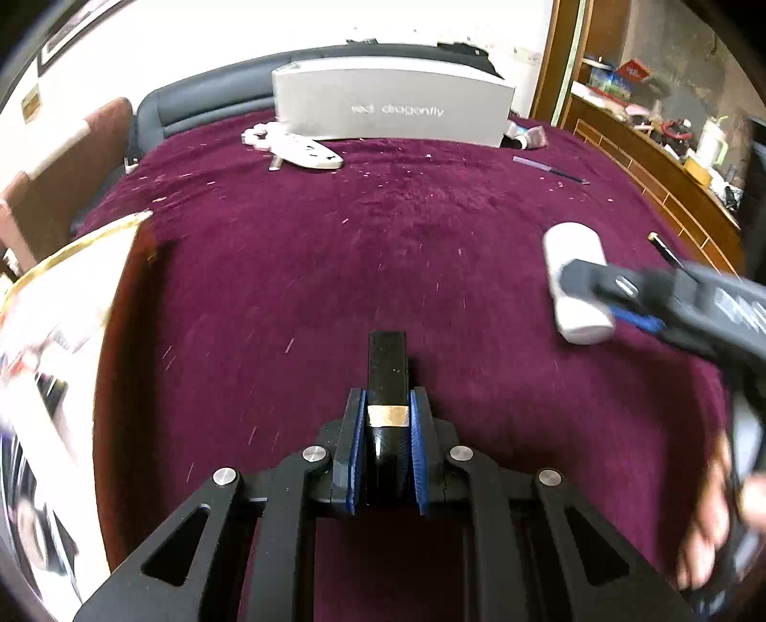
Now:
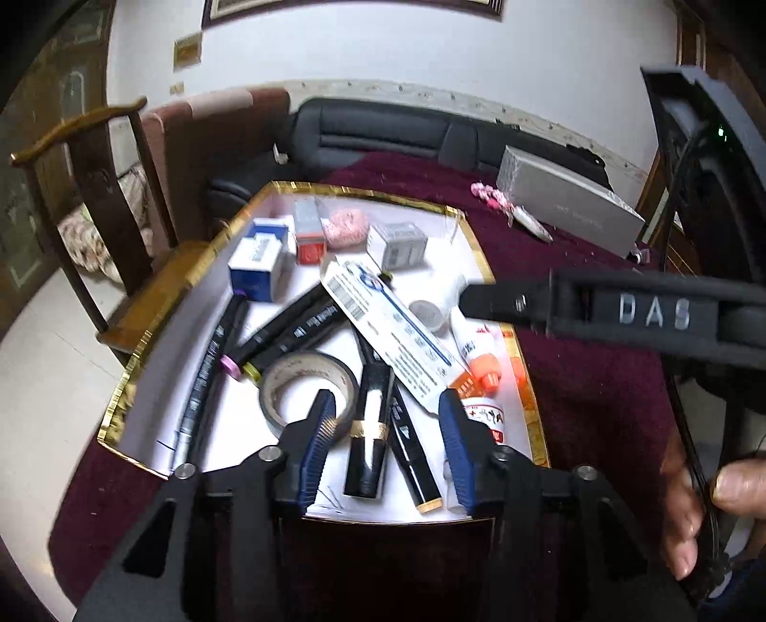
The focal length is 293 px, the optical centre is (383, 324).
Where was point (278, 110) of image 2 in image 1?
[119, 121]
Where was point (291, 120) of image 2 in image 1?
[133, 126]
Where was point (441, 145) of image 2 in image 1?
hidden
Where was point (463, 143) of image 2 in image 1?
hidden
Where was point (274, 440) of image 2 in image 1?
out of view
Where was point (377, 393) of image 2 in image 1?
out of view
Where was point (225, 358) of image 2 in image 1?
out of view
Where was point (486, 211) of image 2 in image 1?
[248, 162]
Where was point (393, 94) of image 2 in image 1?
[229, 55]
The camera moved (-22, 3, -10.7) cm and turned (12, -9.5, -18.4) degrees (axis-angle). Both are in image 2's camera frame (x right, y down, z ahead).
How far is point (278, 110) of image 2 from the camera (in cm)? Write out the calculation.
Match in image 1: (119, 121)
Lens distortion: too large to triangulate
Depth by eye ≈ 123.3 cm
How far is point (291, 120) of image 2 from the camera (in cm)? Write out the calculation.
Match in image 1: (133, 126)
Lens distortion: too large to triangulate
Depth by eye ≈ 124.0 cm
